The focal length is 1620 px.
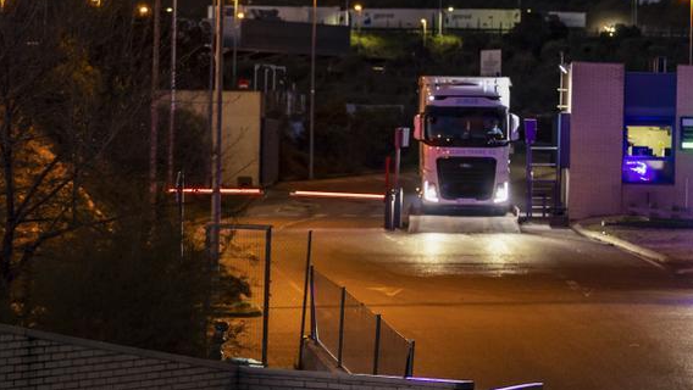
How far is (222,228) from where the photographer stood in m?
22.7

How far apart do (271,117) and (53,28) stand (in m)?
58.6

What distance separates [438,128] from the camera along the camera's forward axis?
46.2 m

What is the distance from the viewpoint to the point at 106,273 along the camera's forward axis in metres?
15.4

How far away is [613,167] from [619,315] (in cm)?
2708

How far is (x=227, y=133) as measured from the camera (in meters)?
57.4

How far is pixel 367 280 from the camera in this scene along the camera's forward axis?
110ft

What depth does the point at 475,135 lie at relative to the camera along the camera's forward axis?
4608 centimetres

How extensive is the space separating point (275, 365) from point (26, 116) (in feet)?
15.5

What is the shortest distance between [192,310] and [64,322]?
1.62 m

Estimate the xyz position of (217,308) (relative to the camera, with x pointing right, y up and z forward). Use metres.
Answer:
(-1.40, -1.24, 17.54)

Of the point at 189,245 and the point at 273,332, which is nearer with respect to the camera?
the point at 189,245

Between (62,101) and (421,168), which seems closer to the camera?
(62,101)

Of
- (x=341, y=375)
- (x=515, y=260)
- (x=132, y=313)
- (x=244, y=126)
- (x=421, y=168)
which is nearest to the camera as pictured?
(x=341, y=375)

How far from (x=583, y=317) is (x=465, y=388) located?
1631cm

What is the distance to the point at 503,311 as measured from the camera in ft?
92.8

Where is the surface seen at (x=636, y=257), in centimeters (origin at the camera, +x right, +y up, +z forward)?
(724, -157, 4021)

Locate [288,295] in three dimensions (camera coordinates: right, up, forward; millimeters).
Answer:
(-1094, -1903, 30546)

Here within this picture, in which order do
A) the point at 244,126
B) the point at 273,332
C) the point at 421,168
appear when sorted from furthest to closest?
the point at 244,126 → the point at 421,168 → the point at 273,332

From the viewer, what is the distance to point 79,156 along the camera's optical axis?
67.2ft

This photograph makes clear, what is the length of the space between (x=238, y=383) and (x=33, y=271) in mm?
6029

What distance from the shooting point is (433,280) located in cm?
3359

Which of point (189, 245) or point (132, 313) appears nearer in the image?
point (132, 313)
